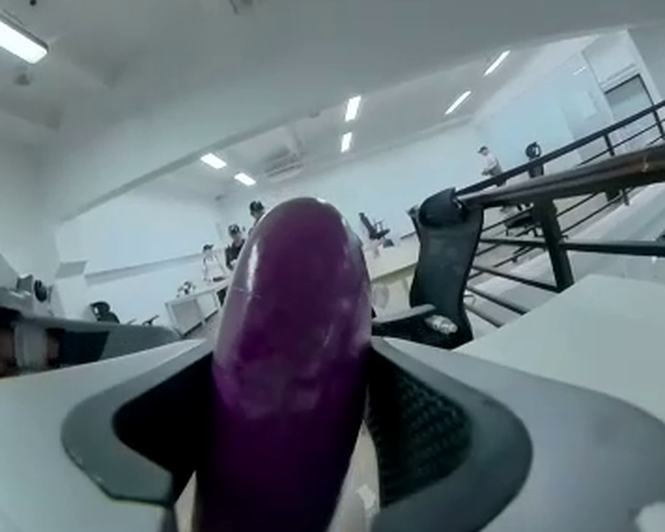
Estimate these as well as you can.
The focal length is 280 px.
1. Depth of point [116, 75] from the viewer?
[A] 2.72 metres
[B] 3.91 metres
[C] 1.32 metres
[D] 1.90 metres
D
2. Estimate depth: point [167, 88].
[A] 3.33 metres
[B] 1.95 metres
B
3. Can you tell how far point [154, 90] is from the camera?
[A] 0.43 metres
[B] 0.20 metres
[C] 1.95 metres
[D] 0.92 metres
C
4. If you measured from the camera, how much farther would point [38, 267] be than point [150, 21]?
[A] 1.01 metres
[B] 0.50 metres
B
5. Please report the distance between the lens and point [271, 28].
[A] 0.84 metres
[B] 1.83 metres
B
